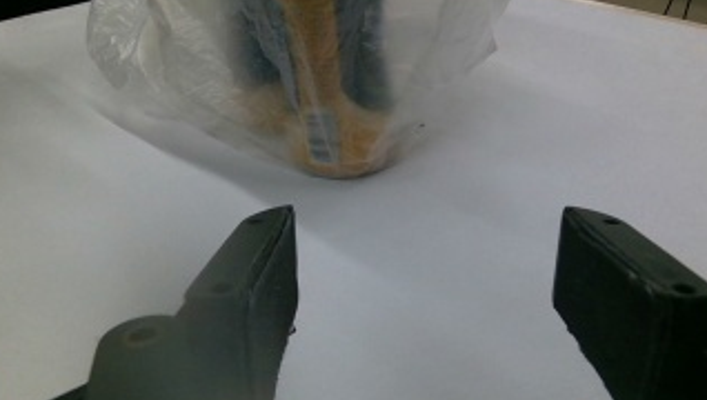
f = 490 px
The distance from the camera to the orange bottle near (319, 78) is 223 mm.
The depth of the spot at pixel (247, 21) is 232 mm.
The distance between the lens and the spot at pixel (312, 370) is 171 mm.
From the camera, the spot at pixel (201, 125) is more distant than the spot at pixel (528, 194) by 58 mm.
